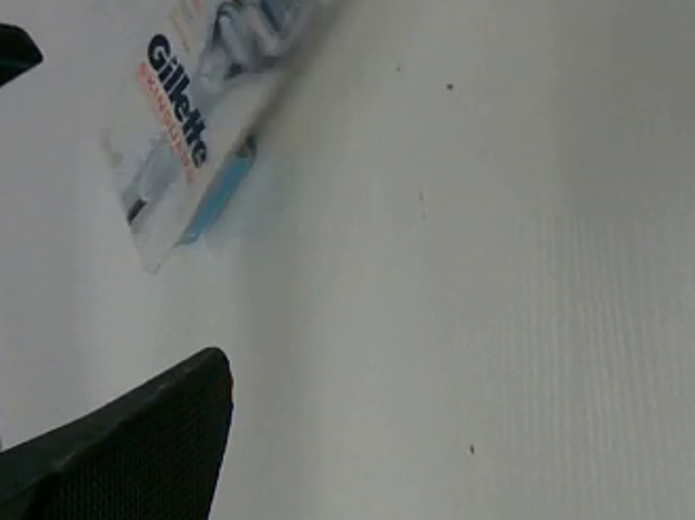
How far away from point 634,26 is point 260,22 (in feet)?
0.59

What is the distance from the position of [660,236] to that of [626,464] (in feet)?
0.25

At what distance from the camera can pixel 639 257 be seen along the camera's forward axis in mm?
247

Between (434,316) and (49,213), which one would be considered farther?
(49,213)

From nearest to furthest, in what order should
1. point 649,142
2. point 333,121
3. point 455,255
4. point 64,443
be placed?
point 64,443, point 649,142, point 455,255, point 333,121

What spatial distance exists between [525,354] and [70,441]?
205mm

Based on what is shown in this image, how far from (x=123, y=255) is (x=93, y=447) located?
435mm

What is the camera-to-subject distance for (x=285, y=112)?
38.5cm

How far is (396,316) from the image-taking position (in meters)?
0.34

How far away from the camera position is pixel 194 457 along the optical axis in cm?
13.5

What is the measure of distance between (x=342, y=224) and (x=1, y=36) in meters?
0.14

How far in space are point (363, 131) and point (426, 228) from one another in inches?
2.09

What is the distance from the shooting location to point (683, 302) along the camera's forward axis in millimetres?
237

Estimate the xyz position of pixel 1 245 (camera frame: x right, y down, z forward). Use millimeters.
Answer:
(-268, -12, 689)

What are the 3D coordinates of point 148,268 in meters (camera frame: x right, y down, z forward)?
(-0.109, 0.005, 0.482)

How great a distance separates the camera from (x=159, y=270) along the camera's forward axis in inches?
19.33

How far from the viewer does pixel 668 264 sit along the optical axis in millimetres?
239

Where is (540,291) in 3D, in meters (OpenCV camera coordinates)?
(0.067, 0.011, 0.279)

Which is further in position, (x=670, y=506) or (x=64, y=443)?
(x=670, y=506)

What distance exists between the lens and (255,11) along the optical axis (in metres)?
0.36

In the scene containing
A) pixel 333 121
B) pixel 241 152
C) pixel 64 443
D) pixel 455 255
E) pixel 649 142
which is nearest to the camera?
pixel 64 443

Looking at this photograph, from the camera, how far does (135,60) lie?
0.46 meters

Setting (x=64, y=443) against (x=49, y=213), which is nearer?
(x=64, y=443)
